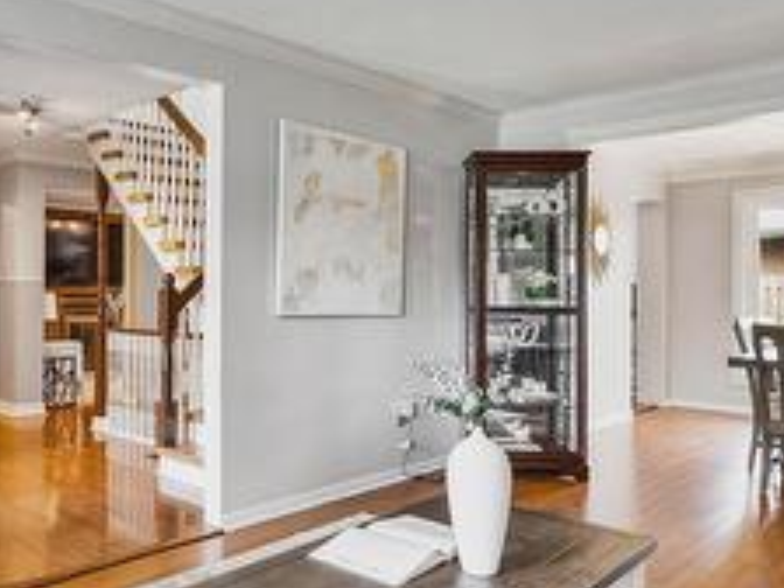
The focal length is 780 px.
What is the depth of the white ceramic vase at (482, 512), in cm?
191.8
